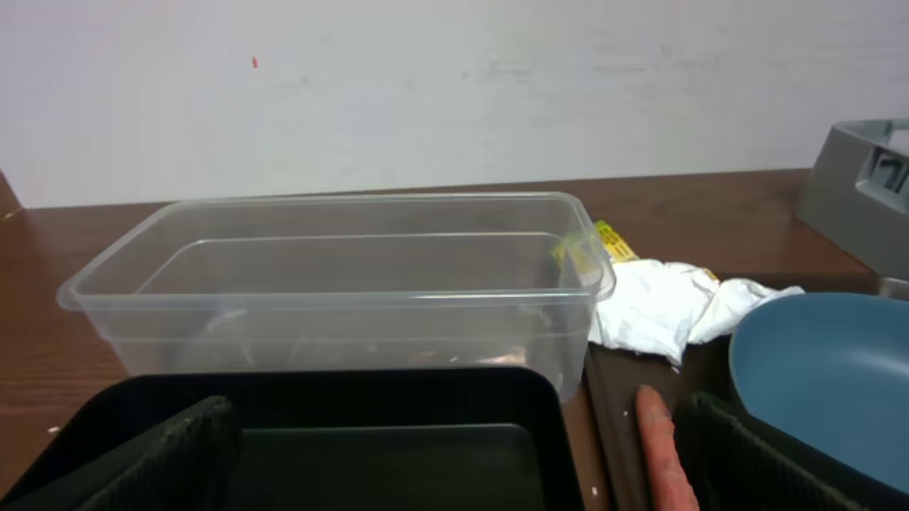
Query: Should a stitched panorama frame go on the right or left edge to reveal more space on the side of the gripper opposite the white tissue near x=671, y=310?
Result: Left
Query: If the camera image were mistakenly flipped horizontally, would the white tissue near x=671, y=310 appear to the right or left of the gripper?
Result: Left
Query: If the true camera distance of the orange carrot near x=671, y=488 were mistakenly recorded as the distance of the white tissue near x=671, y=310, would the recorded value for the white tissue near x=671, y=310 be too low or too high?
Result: Too low
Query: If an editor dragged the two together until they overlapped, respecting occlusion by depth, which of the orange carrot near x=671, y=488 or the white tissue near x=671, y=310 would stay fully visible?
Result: The orange carrot
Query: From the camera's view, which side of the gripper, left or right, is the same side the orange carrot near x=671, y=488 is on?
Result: Right
